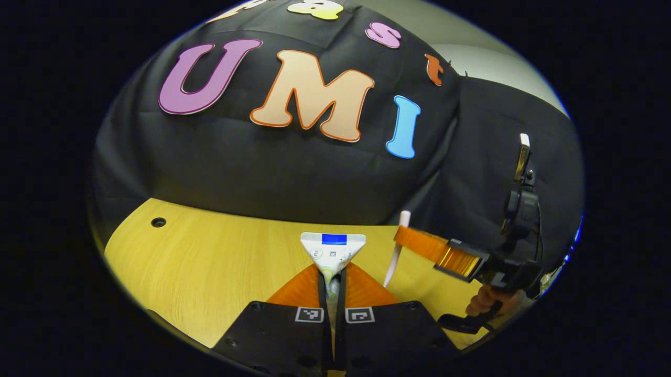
(1) What's the range from the camera to the yellow desktop at (209, 262) (centimetres)? Round it. Just the number.
Solution: 25
(2) What's the range from the camera to the surface at (289, 207) (centimetres)? Round it. Just the number.
Solution: 54
(3) What's the range from the camera to the surface at (303, 258) (centimetres)? Round it. Just the number.
Solution: 38
(4) What's the range from the camera to the white toothpaste tube at (333, 250) (centimetres)? Round it. Just the number.
Solution: 12
